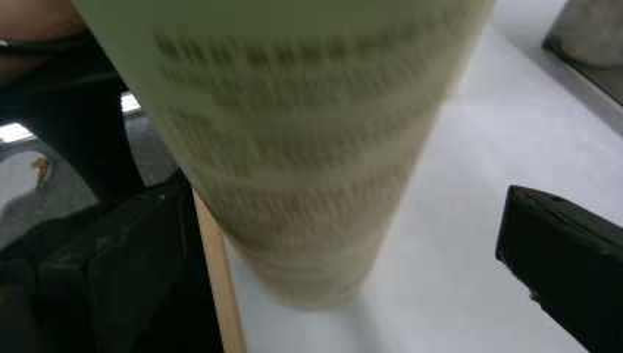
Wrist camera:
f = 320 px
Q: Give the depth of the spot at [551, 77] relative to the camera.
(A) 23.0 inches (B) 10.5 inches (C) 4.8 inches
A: B
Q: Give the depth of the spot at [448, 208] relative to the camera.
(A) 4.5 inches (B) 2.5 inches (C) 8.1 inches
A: C
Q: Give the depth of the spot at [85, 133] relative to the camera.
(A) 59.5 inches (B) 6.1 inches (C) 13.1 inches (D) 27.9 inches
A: C
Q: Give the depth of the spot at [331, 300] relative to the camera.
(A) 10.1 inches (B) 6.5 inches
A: B
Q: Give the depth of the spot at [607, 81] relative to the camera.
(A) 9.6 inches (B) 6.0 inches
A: A
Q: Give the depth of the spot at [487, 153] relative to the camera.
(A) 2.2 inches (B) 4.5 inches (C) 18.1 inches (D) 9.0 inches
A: D
